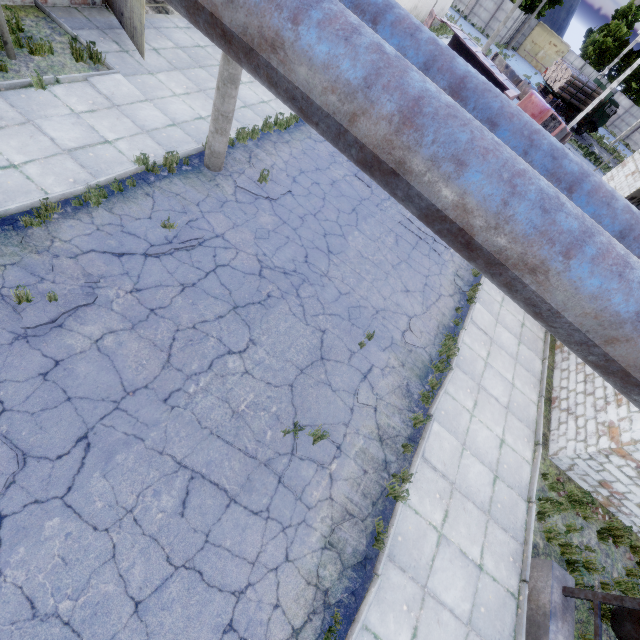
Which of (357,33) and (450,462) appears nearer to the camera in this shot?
(357,33)

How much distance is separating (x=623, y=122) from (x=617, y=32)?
1463 cm

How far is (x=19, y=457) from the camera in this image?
4293 millimetres

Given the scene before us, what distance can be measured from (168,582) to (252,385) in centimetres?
300

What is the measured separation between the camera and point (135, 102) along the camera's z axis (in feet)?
28.0

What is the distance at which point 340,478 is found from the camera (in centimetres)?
595

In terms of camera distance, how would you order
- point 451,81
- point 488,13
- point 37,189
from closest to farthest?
point 451,81, point 37,189, point 488,13

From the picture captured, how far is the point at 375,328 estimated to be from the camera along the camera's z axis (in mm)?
8195

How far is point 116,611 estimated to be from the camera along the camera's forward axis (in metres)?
3.98

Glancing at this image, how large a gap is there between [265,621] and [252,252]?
675 cm

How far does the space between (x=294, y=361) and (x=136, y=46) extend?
415 inches

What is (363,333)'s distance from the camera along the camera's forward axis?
7.94 m

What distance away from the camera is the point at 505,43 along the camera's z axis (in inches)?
1857

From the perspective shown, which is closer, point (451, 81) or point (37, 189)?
point (451, 81)

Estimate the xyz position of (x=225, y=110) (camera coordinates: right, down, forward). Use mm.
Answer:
(-2138, -4739, 7238)

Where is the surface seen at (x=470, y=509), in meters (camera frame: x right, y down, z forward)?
(3.19, 4.02, 6.79)

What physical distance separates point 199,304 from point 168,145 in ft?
15.8

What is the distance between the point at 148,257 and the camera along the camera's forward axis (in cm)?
650

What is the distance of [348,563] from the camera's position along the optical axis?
5.32 metres

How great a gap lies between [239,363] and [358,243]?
5.36 m

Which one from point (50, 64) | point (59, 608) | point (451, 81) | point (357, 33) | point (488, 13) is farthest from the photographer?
point (488, 13)

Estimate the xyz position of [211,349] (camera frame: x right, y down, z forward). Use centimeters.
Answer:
(-208, 56, 612)

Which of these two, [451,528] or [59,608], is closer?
[59,608]
